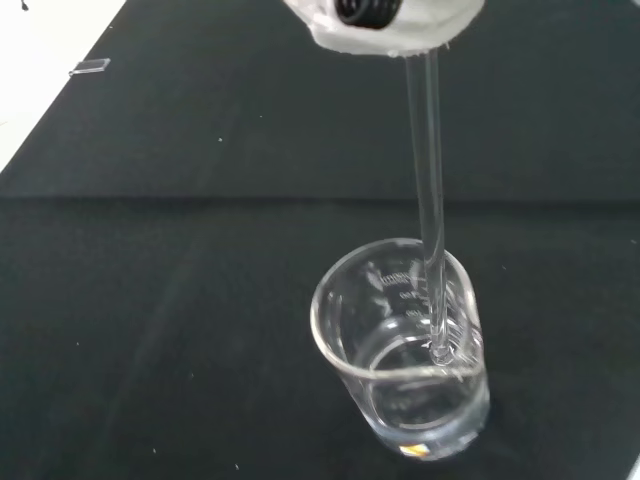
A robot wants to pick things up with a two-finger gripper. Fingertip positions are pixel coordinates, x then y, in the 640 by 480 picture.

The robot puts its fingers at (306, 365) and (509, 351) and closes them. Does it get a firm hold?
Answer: Yes

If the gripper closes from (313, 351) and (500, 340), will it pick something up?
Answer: Yes

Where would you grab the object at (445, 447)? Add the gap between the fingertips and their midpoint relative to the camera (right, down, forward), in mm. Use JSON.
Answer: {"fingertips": [[305, 367], [497, 303]], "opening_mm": 90, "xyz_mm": [35, 42, 273]}

